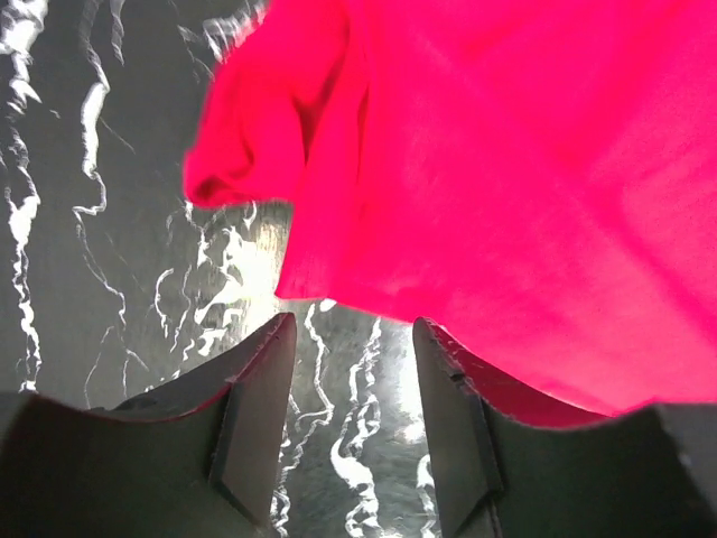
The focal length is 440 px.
L/R of the red cloth @ <494, 168> w.r.t. gripper ... right
depth at the red cloth @ <494, 168> ... 233 mm
